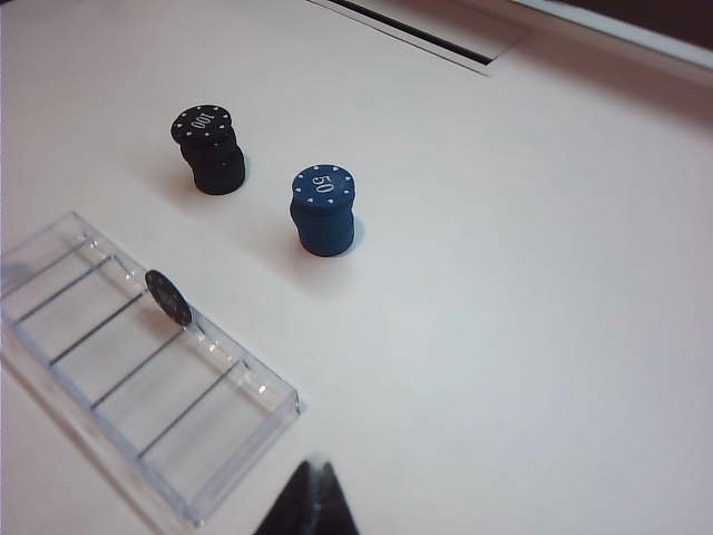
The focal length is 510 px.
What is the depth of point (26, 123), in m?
0.441
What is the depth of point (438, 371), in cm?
29.4
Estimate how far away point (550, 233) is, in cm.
36.3
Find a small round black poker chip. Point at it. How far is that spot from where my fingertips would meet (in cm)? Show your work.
Where the fingertips would meet: at (315, 463), depth ≈ 9.6 cm
Small round black poker chip: at (162, 289), depth ≈ 30.0 cm
Ahead = object depth - fingertip depth = 30.0 - 9.6 = 20.4 cm
Right of the fingertips ≈ -11.0 cm
Down from the fingertips ≈ -2.3 cm
Distance = sqrt(ahead^2 + right^2 + down^2) = sqrt(20.4^2 + (-11.0)^2 + (-2.3)^2) = 23.3 cm
